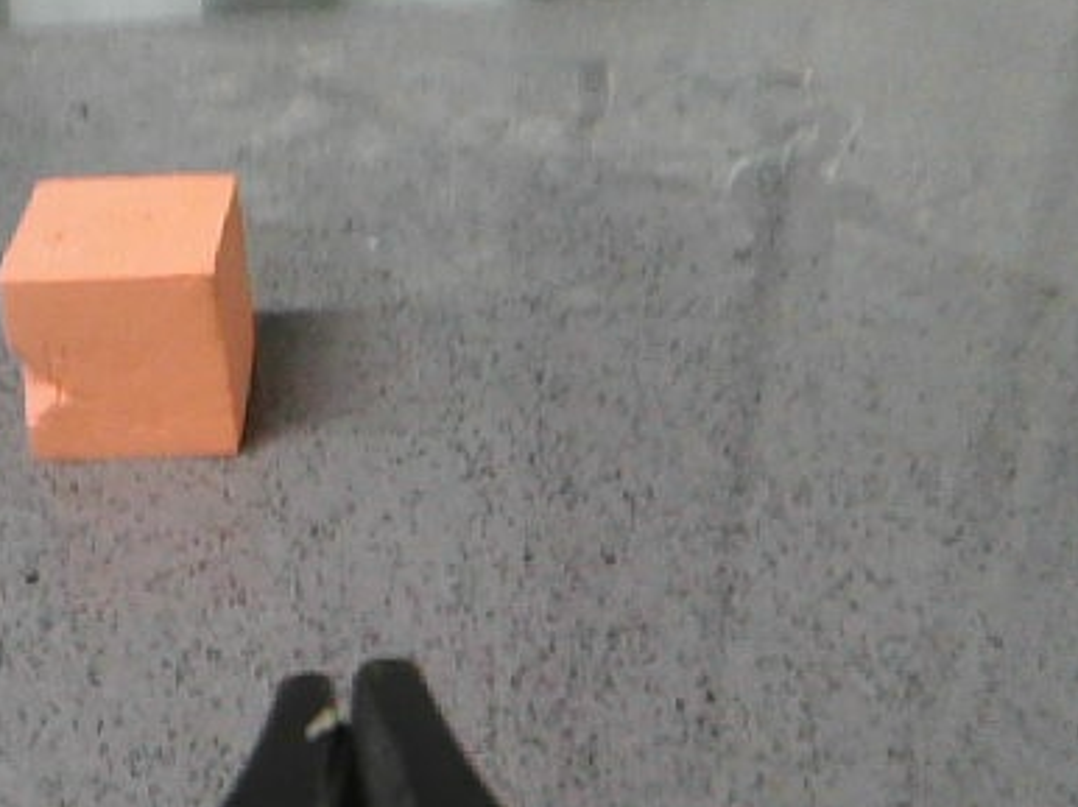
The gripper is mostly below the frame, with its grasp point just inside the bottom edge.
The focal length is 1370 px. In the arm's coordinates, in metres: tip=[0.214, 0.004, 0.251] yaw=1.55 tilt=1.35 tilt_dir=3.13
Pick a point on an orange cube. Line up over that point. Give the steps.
Orange cube: pixel (124, 297)
Going straight down, the gripper lands: below the image
Offset right in the image ≈ -0.067 m
Offset up in the image ≈ 0.239 m
Image right, in the arm's axes = (cos(yaw), sin(yaw)) = (cos(1.55), sin(1.55)) = (0.021, 1.000)
Image up, in the arm's axes = (-sin(yaw), cos(yaw)) = (-1.000, 0.021)
Move = offset right × image right + offset up × image up = -0.067 × (0.021, 1.000) + 0.239 × (-1.000, 0.021) = (-0.240, -0.062) m
Goal = tip + move = (0.214, 0.004) + (-0.240, -0.062) = (-0.026, -0.058) m
Distance to move = √((-0.240)² + (-0.062)²) = 0.248 m
Lined up to begin with (within 0.02 m)? 0.248 ≥ 0.02, so no
